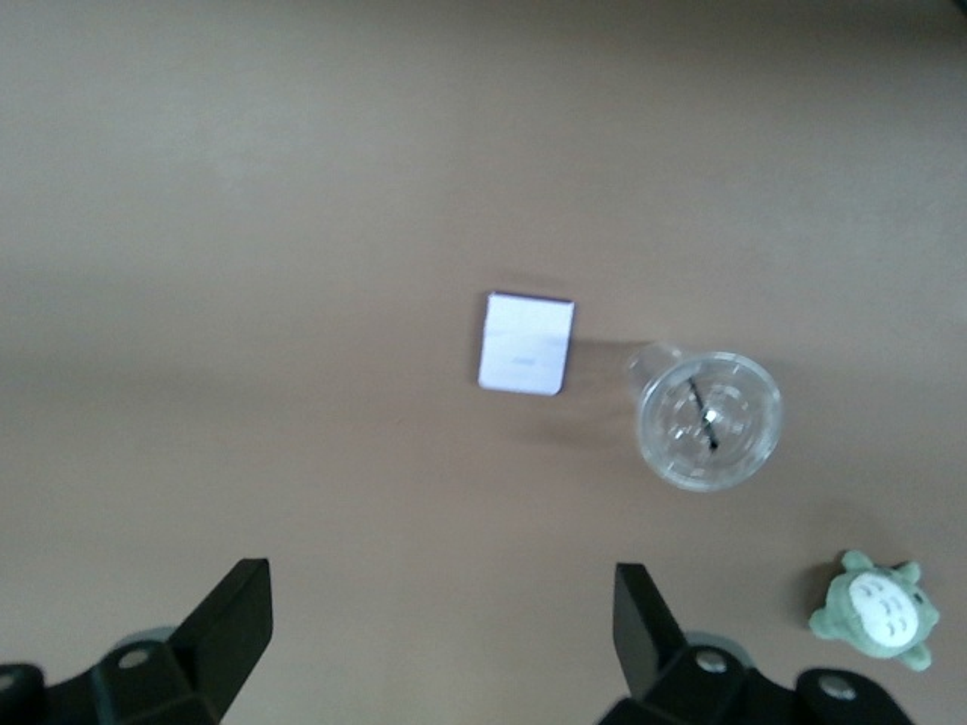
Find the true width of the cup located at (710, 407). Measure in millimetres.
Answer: 101 mm
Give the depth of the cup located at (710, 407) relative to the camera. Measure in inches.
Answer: 15.8 in
